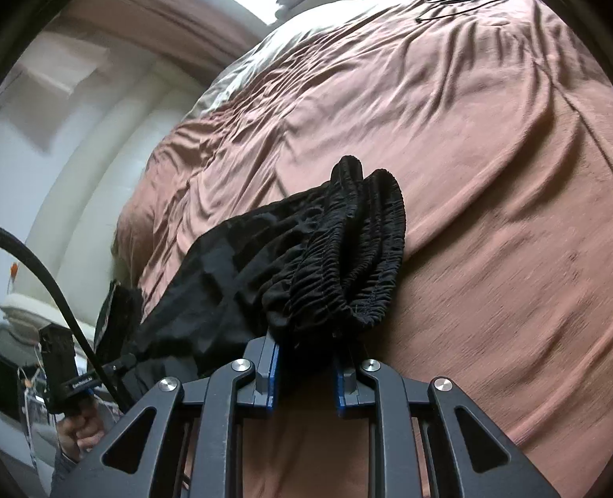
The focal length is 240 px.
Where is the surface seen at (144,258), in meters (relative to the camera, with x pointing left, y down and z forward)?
(0.490, 0.024, 0.624)

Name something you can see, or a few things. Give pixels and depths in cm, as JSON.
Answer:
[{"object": "gathered elastic waistband", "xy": [347, 259], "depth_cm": 11.4}]

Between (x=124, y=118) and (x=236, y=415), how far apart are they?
5.170 feet

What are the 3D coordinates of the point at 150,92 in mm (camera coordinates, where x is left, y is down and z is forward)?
(972, -996, 1062)

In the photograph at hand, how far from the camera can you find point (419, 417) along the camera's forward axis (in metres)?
0.061

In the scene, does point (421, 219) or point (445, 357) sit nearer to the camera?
point (445, 357)

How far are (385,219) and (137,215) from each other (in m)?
0.769

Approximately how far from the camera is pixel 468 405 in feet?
0.165

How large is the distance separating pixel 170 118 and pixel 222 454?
1583mm

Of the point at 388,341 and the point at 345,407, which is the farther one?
the point at 388,341

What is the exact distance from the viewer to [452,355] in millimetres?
100

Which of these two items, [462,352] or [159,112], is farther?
[159,112]

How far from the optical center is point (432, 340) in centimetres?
11.1

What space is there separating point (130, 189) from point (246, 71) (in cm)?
79.1

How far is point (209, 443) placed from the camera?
0.042m

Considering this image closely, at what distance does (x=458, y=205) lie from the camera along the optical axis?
125 millimetres

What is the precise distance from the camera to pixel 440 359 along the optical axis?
4.08 inches

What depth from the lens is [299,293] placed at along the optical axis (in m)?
0.100
